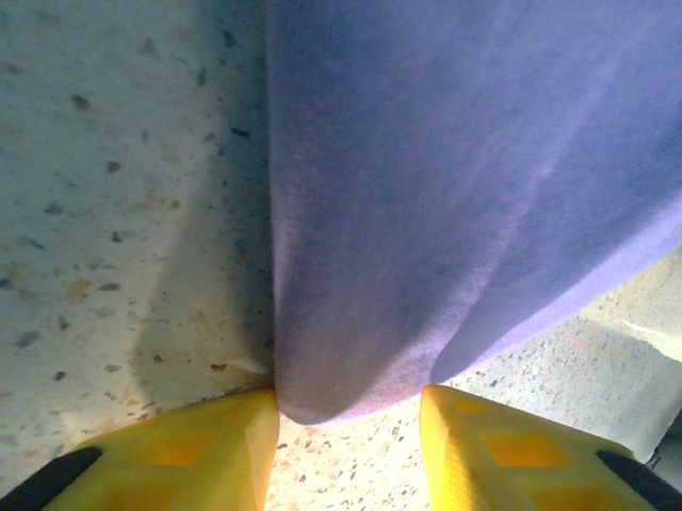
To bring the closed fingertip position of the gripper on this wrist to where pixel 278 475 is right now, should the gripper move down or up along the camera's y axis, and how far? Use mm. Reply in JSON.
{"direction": "down", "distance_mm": 21}

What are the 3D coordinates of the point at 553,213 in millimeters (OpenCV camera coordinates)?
(61, -12, 118)

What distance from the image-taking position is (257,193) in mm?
70

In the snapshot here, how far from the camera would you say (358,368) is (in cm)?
10.0

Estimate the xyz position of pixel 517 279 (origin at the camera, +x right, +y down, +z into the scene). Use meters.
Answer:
(0.051, 0.007, 0.120)

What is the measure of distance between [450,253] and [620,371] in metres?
0.238

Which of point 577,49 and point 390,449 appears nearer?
point 577,49

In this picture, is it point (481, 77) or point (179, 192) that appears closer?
point (179, 192)

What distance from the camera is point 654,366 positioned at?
0.327m

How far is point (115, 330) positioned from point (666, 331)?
14.26 inches

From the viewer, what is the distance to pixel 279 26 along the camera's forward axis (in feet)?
0.197

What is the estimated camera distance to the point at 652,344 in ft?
0.951

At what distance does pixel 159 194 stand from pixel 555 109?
3.70 inches

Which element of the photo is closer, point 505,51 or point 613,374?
point 505,51

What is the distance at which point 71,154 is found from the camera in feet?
0.172

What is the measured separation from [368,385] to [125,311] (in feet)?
0.206

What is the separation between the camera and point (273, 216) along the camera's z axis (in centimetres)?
7.3

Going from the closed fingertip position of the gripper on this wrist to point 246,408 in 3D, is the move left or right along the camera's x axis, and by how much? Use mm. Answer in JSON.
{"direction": "left", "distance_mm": 19}

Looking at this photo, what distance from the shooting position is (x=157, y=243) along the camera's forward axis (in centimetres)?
6.3

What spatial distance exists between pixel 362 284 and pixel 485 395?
3.78 inches

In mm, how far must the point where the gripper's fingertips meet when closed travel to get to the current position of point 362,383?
12

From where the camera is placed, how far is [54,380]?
0.062m

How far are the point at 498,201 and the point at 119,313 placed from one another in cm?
8.6

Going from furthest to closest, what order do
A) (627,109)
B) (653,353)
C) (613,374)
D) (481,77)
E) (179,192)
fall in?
(653,353), (613,374), (627,109), (481,77), (179,192)

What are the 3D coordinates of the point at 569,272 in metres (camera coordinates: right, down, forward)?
(0.073, 0.005, 0.132)

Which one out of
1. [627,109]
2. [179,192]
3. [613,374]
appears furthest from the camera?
[613,374]

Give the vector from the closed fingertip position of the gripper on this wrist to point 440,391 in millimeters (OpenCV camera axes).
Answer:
(19, -7, -9)
